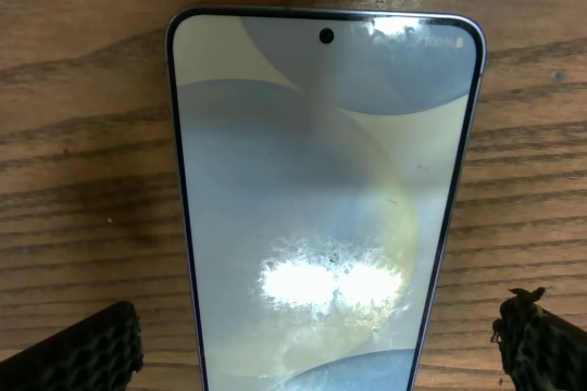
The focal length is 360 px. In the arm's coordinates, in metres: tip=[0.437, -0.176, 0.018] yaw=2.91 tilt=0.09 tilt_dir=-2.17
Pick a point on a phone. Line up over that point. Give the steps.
Phone: pixel (324, 97)
Spot straight below the gripper: (305, 286)
Gap right in the picture ≈ 0.005 m
Gap up in the picture ≈ 0.058 m
Picture right, in the arm's axes = (cos(yaw), sin(yaw)) = (cos(2.91), sin(2.91)) = (-0.973, 0.230)
Picture up, in the arm's axes = (-sin(yaw), cos(yaw)) = (-0.230, -0.973)
Move = gap right × picture right + gap up × picture up = 0.005 × (-0.973, 0.230) + 0.058 × (-0.230, -0.973) = (-0.018, -0.055) m
Target = tip + move = (0.437, -0.176) + (-0.018, -0.055) = (0.419, -0.231) m
Distance to move = √((-0.018)² + (-0.055)²) = 0.058 m
Lined up before moving (within 0.02 m)? 0.058 ≥ 0.02, so no
